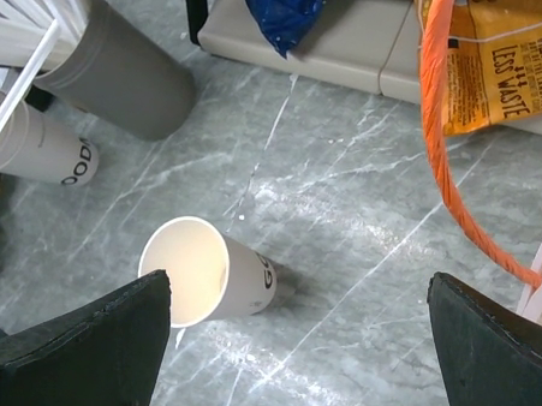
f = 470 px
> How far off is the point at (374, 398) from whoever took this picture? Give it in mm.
394 mm
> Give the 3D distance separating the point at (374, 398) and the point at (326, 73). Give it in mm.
312 mm
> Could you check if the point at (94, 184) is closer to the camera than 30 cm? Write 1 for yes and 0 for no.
0
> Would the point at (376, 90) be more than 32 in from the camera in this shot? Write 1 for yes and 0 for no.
0
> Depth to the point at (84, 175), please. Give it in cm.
60.7 cm
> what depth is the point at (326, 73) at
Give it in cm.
47.8 cm
